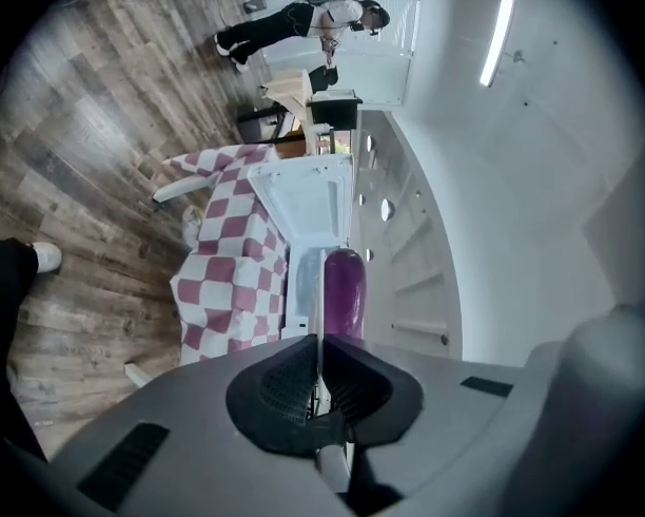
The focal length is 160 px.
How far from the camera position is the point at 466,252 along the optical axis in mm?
1392

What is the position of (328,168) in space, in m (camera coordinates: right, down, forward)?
(0.013, -0.187, 0.304)

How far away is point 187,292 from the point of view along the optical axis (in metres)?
0.33

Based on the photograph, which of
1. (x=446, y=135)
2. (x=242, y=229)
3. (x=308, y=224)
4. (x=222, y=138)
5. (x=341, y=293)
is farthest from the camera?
(x=446, y=135)

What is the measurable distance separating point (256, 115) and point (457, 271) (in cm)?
270.6

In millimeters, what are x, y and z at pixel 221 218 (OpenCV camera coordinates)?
(-297, -117, 415)

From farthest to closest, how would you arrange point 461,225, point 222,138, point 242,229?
1. point 461,225
2. point 222,138
3. point 242,229

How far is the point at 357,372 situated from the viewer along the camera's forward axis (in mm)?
72

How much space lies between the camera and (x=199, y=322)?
347 millimetres

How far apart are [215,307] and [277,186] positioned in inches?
13.07

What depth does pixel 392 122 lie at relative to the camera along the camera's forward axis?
2409 mm

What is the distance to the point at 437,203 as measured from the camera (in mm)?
1622

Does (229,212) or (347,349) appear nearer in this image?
(347,349)

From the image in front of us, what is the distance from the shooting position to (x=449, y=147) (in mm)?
1977

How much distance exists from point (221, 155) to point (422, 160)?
8.255 ft

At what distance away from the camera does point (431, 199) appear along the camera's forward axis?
1704 millimetres

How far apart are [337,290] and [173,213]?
1.11 m

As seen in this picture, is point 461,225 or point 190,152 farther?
point 461,225

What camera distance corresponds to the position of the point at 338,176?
0.32 metres

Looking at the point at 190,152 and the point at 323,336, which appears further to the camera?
the point at 190,152

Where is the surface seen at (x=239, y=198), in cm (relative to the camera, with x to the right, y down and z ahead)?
(-24.7, -17.8, 42.6)

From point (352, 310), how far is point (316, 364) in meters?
0.05

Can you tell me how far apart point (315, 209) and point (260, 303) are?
30.7 centimetres
